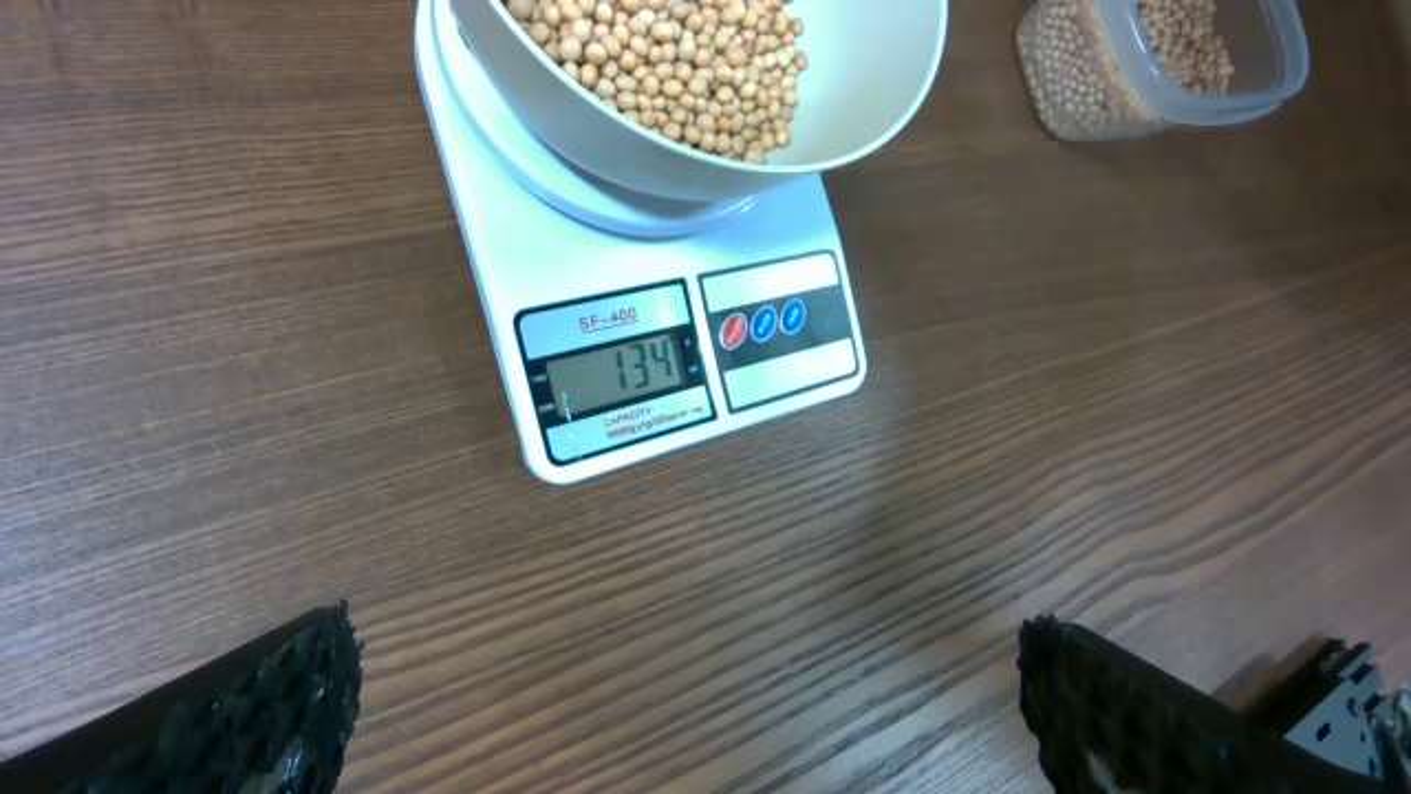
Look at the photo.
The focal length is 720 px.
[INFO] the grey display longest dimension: 5 centimeters.
